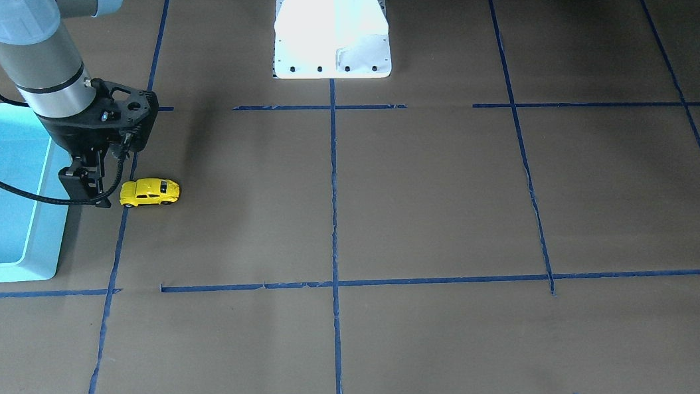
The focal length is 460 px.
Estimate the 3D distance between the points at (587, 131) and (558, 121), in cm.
6.6
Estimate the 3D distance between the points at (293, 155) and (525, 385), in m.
0.61
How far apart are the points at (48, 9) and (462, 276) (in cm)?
70.2
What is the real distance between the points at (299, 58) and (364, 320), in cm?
60.4
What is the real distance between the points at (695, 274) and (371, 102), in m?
0.73
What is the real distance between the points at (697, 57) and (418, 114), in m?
0.71
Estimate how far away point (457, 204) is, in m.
0.91
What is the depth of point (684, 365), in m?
0.81
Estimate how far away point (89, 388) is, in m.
0.75
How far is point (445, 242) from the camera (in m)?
0.88
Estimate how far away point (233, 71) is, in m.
1.02
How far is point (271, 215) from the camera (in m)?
0.88
